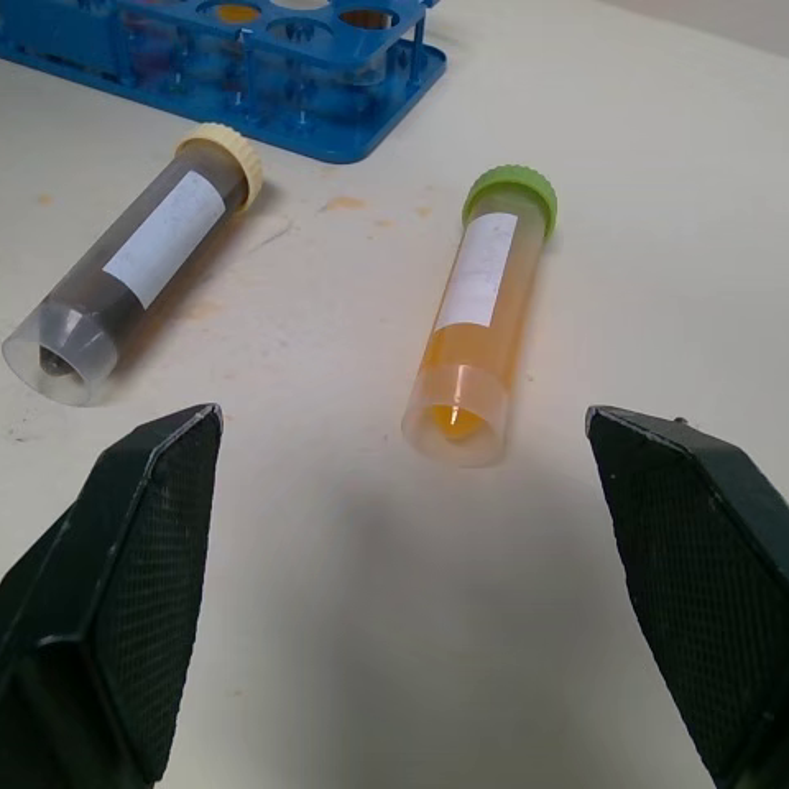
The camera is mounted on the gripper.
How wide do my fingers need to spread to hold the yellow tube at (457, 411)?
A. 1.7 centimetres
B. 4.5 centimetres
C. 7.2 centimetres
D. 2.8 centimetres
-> D.
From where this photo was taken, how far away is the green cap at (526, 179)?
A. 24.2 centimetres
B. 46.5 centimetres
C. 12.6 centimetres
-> A.
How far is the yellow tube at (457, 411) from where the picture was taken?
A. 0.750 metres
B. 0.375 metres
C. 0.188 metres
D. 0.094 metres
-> C.
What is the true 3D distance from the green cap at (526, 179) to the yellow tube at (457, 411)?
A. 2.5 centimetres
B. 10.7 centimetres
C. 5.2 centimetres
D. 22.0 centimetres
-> B.
